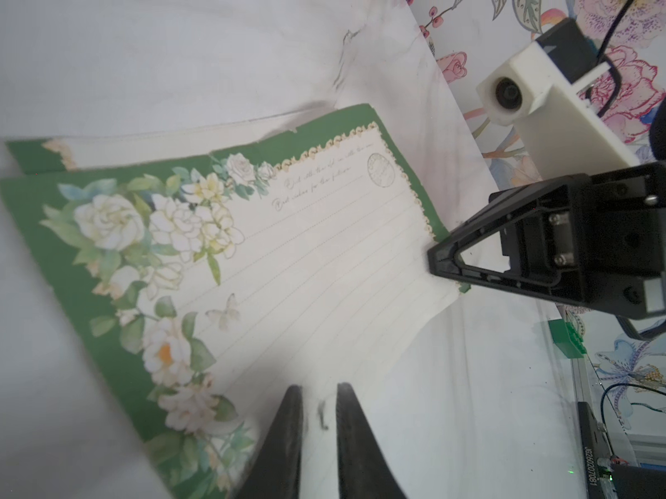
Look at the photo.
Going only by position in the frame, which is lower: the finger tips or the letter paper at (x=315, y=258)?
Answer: the finger tips
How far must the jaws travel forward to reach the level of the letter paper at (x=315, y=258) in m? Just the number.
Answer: 0.047
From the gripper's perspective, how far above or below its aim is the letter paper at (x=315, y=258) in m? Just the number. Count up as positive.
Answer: 0.025
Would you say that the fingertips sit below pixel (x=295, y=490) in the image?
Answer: no
